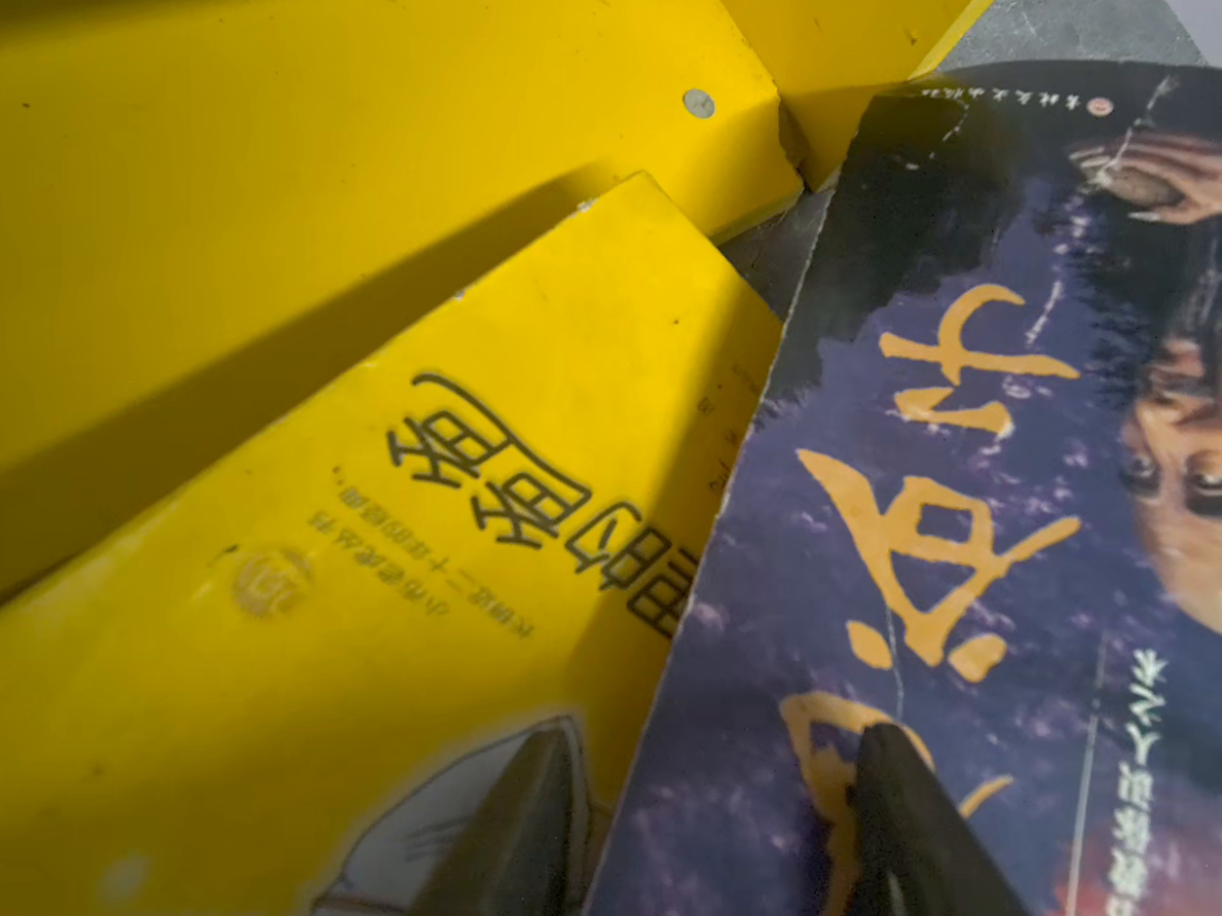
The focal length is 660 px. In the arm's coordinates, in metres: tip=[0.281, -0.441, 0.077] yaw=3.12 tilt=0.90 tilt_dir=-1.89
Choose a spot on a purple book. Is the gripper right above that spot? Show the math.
Purple book: at (1121, 577)
Spot straight below the gripper: (692, 775)
Error right in the picture ≈ 0.058 m
Error up in the picture ≈ 0.025 m
Picture right, in the arm's axes = (cos(yaw), sin(yaw)) = (cos(3.12), sin(3.12)) = (-1.000, 0.022)
Picture up, in the arm's axes = (-sin(yaw), cos(yaw)) = (-0.022, -1.000)
Move = error right × picture right + error up × picture up = 0.058 × (-1.000, 0.022) + 0.025 × (-0.022, -1.000) = (-0.059, -0.024) m
New position = tip + move = (0.281, -0.441) + (-0.059, -0.024) = (0.222, -0.465) m
Length of the move = √((-0.059)² + (-0.024)²) = 0.064 m
Lined up (within 0.02 m)? 0.064 ≥ 0.02, so no
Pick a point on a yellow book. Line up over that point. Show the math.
Yellow book: at (210, 679)
Spot straight below the gripper: (692, 775)
Error right in the picture ≈ -0.063 m
Error up in the picture ≈ 0.012 m
Picture right, in the arm's axes = (cos(yaw), sin(yaw)) = (cos(3.12), sin(3.12)) = (-1.000, 0.022)
Picture up, in the arm's axes = (-sin(yaw), cos(yaw)) = (-0.022, -1.000)
Move = error right × picture right + error up × picture up = -0.063 × (-1.000, 0.022) + 0.012 × (-0.022, -1.000) = (0.063, -0.013) m
New position = tip + move = (0.281, -0.441) + (0.063, -0.013) = (0.344, -0.454) m
Length of the move = √(0.063² + (-0.013)²) = 0.064 m
Already lined up (within 0.02 m)? 0.064 ≥ 0.02, so no
